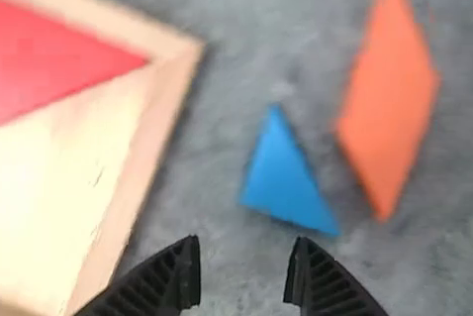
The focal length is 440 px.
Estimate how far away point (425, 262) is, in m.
0.160
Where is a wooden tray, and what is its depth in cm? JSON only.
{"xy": [149, 142], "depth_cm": 13.9}
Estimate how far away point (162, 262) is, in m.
0.115
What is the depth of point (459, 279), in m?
0.161
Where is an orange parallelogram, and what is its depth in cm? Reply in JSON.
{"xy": [389, 98], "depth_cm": 13.8}
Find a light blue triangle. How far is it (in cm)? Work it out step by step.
Location: (283, 175)
Edge pixels: (240, 201), (309, 168)
Apparent span = √((309 − 240)² + (201 − 168)²) = 76 px
True span ≈ 2.5 cm
Depth = focal length × true span ÷ apparent span = 440 × 2.5 ÷ 76 = 14.5 cm
